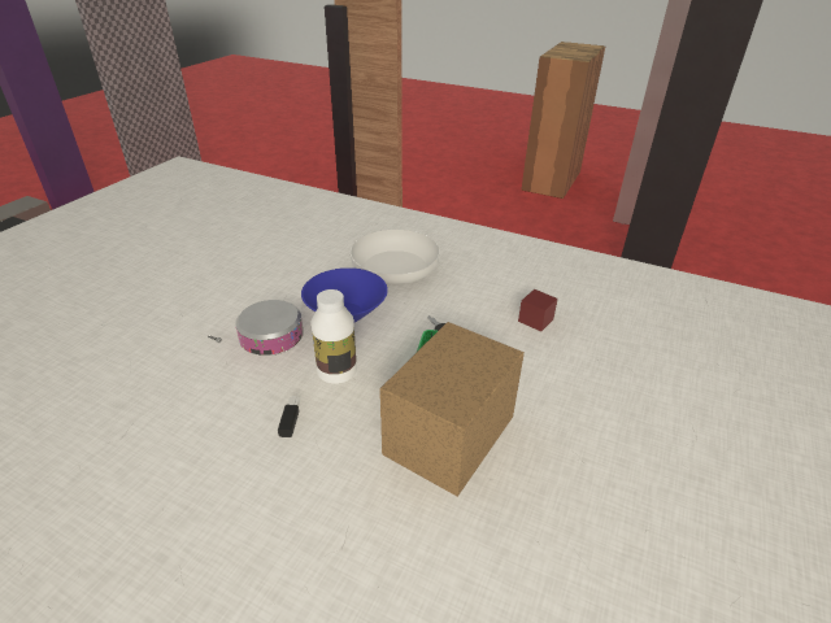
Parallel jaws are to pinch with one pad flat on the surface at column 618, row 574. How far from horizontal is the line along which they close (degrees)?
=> 90
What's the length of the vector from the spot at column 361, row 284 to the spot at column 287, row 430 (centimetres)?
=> 27.1
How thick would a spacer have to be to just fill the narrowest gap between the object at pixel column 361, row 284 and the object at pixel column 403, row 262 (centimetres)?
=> 1.2
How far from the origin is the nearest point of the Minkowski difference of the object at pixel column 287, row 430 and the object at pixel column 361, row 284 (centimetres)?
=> 12.2
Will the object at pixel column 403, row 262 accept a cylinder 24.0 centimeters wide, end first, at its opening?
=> no
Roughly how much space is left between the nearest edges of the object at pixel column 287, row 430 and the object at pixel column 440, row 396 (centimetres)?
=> 10.3
